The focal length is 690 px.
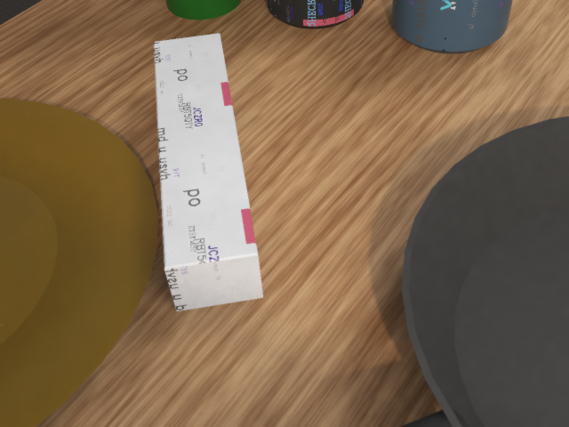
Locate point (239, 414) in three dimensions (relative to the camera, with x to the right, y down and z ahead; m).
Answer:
(-0.020, 0.088, 0.302)

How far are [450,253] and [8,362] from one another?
8.40 inches

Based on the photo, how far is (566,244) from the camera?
0.352 metres

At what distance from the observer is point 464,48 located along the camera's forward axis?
0.466m

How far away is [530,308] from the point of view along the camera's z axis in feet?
1.072

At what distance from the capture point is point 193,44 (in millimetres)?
438

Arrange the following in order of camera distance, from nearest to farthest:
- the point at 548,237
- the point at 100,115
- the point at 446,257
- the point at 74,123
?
the point at 446,257
the point at 548,237
the point at 74,123
the point at 100,115

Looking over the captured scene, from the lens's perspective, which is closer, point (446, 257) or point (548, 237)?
point (446, 257)

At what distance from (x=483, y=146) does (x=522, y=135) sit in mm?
24

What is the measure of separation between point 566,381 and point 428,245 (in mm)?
84

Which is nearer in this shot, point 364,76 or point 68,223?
point 68,223

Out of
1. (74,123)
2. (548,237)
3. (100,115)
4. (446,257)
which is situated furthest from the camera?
(100,115)

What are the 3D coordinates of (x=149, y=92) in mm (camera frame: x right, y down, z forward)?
(-91, -82, 465)

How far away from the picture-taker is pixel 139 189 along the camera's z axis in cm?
38.0

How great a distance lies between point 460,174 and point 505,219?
0.042 m

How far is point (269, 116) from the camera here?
0.441m

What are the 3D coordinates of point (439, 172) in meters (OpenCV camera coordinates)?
(0.090, -0.024, 0.398)

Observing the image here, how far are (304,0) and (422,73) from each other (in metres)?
0.100

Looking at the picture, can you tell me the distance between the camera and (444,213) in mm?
329

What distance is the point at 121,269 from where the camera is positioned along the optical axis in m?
0.344

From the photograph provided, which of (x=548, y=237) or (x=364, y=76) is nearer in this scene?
(x=548, y=237)

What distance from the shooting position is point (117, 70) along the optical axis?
48.3 cm

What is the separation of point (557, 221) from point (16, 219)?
29.5 cm
